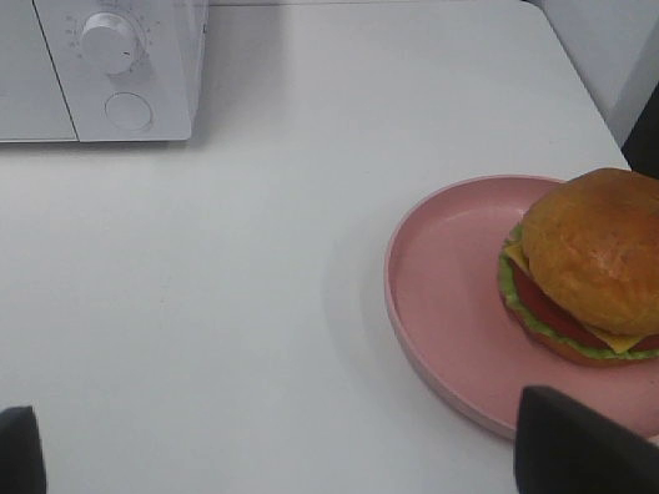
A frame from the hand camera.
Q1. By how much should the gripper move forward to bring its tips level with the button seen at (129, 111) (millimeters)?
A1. 396

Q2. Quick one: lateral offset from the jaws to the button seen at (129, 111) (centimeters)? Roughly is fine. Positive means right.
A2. -10

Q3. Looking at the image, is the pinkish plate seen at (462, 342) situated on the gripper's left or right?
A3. right

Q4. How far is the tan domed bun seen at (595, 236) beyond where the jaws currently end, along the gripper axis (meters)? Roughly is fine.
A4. 0.22

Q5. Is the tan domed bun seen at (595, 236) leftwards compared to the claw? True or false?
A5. False.

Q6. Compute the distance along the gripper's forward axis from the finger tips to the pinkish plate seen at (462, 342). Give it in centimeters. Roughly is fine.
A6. 26

